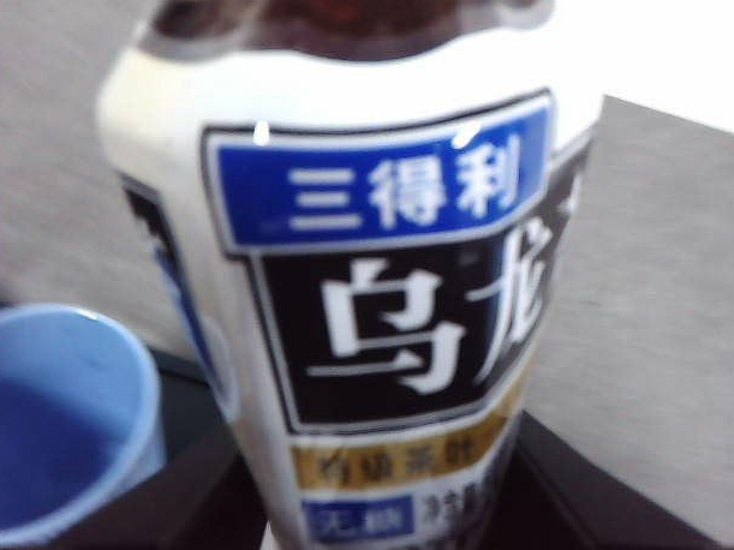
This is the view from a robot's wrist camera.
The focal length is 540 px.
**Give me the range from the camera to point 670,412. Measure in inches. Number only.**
14.0

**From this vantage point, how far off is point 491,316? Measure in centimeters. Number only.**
7.0

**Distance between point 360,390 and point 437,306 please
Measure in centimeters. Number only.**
1.6

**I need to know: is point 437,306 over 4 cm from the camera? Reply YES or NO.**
YES

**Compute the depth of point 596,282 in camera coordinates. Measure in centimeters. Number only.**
41.5

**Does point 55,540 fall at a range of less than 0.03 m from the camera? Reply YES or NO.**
NO

